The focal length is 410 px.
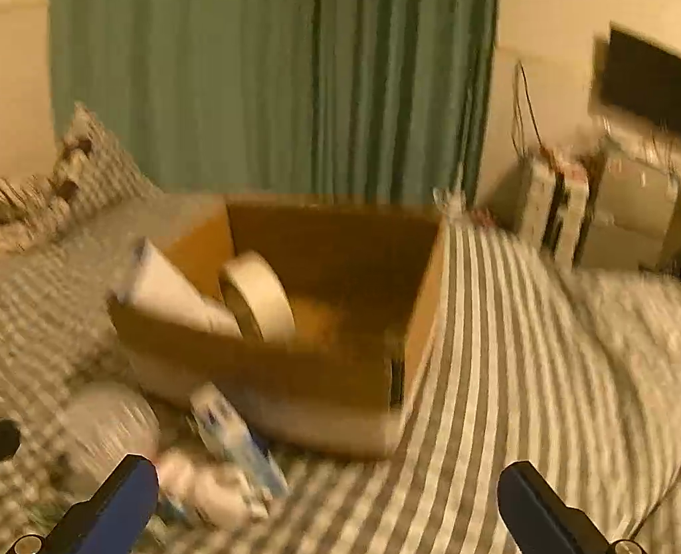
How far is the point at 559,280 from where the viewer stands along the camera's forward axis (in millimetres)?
497

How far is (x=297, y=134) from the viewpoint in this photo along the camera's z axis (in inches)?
81.11

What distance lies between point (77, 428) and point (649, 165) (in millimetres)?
1952

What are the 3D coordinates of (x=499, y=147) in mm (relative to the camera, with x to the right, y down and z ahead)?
(800, -682, 1916)

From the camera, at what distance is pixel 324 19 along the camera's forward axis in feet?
6.23

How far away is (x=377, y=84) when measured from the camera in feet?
6.64

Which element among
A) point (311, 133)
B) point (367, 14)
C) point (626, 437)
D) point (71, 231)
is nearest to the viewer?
point (626, 437)

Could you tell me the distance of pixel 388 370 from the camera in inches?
8.19

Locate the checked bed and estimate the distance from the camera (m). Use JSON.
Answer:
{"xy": [463, 428], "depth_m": 0.285}

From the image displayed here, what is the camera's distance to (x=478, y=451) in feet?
0.87

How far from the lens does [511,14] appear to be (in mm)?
1615

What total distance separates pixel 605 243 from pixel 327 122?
60.27 inches

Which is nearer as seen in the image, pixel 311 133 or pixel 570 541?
pixel 570 541

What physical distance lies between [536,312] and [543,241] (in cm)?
137.7

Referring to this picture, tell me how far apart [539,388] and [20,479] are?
44.7 cm

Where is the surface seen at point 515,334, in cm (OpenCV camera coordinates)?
(17.8, 5.4, 38.7)

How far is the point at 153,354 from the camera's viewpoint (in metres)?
0.26

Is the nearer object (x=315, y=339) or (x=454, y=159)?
(x=315, y=339)
